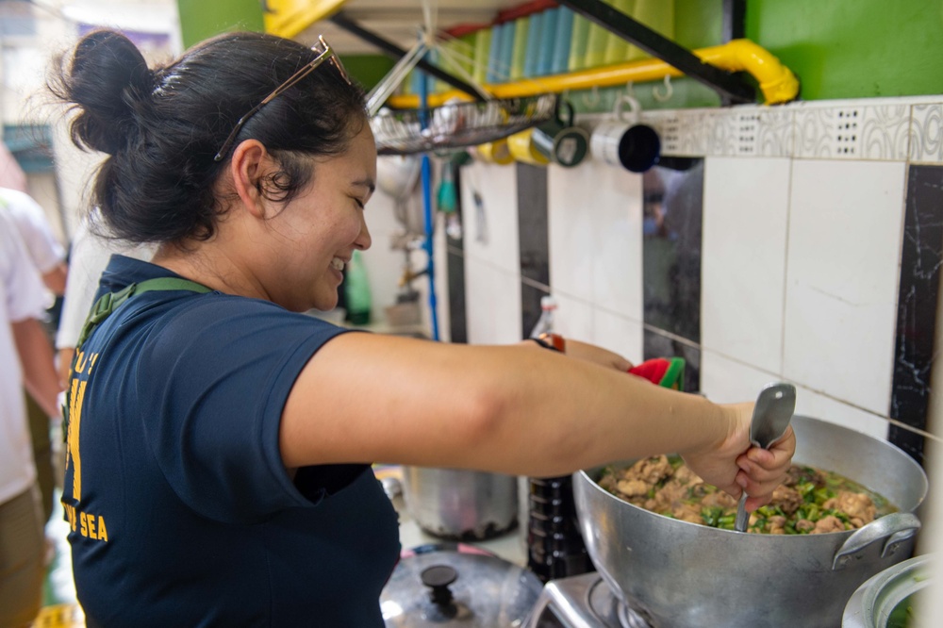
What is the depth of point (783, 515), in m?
1.04
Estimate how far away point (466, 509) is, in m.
1.77
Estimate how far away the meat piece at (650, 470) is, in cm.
111.3
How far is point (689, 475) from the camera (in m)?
1.10
